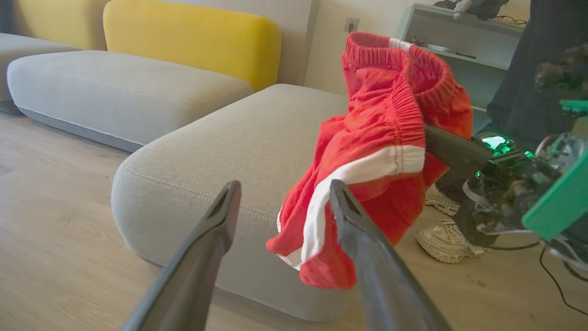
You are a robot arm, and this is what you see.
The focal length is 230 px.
Input: Tell me the distance from the camera to the wall socket. Answer in cm.
Output: 136.8cm
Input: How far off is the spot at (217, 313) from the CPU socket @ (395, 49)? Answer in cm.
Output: Not in view
Input: Point to a yellow backrest, then give the depth in cm.
Output: (193, 41), 124.5cm
Input: Where in the image can you see a grey shelf?
Output: (460, 46)
